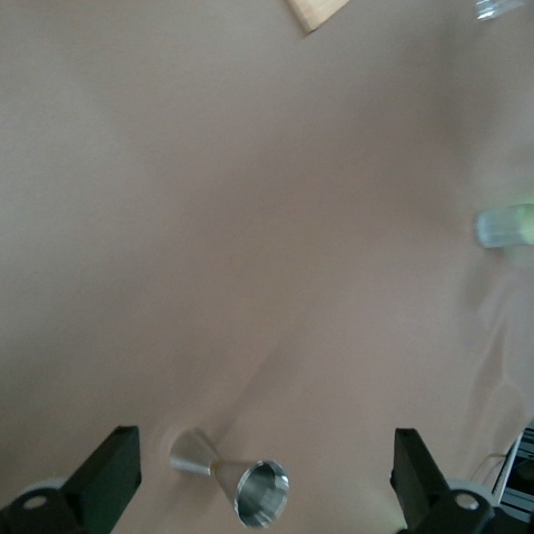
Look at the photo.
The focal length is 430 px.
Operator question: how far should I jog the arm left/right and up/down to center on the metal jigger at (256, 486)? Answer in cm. Left by 2.2cm; down by 12.2cm.
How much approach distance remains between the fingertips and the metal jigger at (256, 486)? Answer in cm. 16.4cm.
